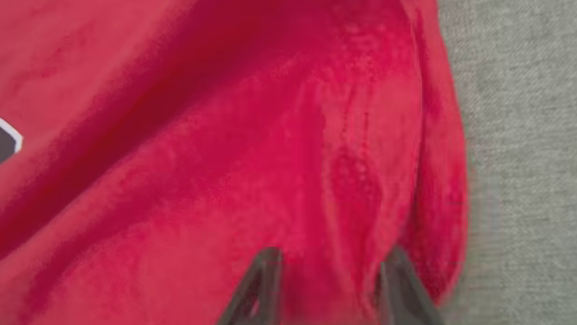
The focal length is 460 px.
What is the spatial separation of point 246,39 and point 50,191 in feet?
0.239

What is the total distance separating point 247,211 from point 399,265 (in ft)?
0.152

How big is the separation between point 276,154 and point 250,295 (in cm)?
4.4

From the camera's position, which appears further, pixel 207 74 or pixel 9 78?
pixel 9 78

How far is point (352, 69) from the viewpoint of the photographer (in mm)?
116

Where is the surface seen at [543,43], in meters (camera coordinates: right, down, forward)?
(0.062, -0.029, 0.111)

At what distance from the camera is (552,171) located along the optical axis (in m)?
0.098

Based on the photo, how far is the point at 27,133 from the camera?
0.527 ft

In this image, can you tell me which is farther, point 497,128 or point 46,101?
point 46,101

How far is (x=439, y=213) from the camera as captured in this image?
0.325 ft

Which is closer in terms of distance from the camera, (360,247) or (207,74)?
(360,247)

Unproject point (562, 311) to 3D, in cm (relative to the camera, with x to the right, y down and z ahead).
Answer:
(5.6, 3.0, 8.6)

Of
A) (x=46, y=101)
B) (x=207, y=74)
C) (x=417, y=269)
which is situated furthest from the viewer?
(x=46, y=101)

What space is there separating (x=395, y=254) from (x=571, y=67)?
0.208 feet

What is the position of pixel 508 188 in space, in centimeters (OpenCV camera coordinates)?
(5.0, 0.6, 10.0)

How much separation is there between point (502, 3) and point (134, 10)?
0.116 m

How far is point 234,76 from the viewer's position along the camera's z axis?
12.5 centimetres

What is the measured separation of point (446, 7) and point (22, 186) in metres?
0.129

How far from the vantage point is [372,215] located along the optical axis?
0.330ft

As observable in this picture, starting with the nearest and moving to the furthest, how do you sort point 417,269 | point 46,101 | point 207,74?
point 417,269 < point 207,74 < point 46,101

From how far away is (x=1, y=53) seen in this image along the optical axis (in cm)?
18.2

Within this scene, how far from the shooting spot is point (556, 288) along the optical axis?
8.8 centimetres

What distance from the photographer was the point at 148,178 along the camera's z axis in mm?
130
